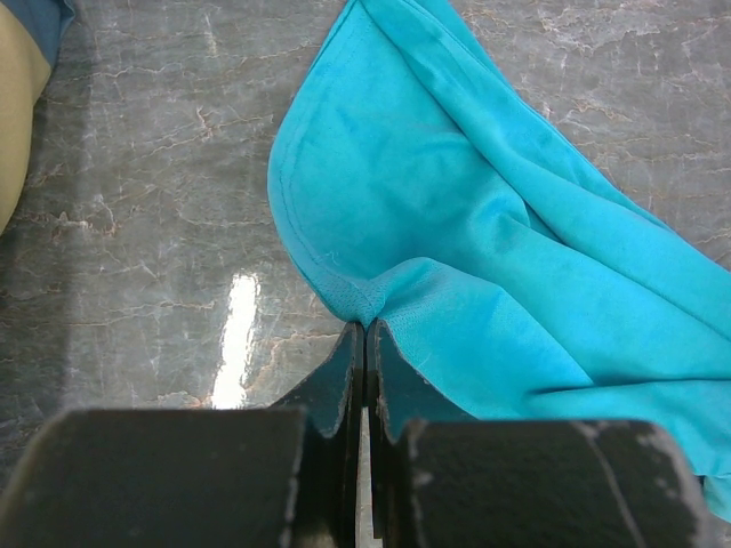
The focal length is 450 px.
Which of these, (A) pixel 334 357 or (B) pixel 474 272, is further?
(B) pixel 474 272

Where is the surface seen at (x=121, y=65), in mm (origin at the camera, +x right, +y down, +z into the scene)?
(-168, -141, 296)

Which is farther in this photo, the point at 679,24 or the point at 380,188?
the point at 679,24

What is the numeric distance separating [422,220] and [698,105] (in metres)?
0.246

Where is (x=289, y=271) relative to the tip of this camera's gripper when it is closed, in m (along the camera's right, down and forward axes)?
(-0.055, -0.022, 0.157)

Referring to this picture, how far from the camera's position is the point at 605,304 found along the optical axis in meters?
0.310

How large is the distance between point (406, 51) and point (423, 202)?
0.105 m

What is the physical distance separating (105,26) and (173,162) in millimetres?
101

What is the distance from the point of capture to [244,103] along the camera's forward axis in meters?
0.305

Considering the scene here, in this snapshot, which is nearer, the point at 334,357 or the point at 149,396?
the point at 334,357

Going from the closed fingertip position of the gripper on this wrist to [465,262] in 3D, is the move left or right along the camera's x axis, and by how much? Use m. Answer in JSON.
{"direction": "right", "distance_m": 0.064}

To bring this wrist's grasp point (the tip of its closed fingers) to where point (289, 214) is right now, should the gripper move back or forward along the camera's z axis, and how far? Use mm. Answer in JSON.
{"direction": "forward", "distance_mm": 146}

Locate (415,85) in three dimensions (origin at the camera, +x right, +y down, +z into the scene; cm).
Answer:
(3.0, -13.4, 31.2)

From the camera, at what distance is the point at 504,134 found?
0.308 m

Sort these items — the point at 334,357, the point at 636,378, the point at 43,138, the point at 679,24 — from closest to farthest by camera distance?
the point at 334,357 → the point at 43,138 → the point at 636,378 → the point at 679,24

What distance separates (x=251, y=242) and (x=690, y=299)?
312mm

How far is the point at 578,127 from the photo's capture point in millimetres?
336

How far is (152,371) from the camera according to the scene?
0.963ft

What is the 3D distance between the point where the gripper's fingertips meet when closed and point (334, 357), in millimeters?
44

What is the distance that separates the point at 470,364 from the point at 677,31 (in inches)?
12.32

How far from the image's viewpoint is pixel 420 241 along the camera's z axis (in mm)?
308

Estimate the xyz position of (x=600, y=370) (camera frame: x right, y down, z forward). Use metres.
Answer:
(0.163, 0.068, 0.318)

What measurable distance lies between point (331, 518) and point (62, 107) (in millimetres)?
336

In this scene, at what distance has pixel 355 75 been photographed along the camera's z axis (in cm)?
30.9

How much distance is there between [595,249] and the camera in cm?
30.8

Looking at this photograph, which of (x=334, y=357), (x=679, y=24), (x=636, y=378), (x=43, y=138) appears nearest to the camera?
(x=334, y=357)

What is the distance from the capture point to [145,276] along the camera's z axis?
0.967 feet
